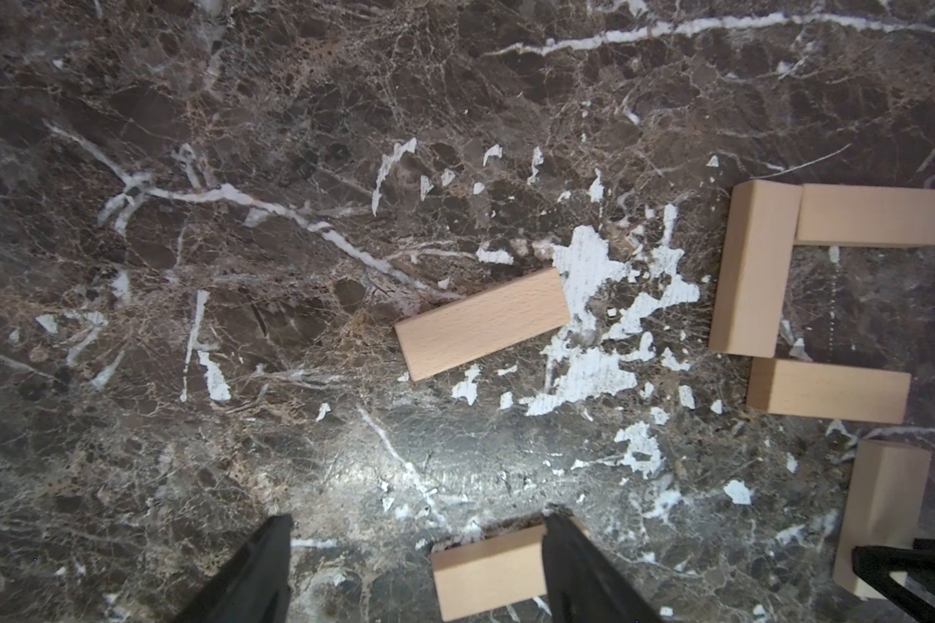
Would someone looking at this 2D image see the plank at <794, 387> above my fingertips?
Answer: Yes.
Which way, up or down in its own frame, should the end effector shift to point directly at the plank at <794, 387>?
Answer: Move the gripper down.
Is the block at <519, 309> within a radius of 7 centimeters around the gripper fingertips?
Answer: no
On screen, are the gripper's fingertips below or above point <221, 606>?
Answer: In the 2D image, the gripper's fingertips are above point <221, 606>.
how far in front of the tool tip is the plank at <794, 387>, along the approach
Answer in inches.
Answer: 4.4 inches along the approach axis.
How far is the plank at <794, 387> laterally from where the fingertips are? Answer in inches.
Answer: It comes to 8.5 inches right.
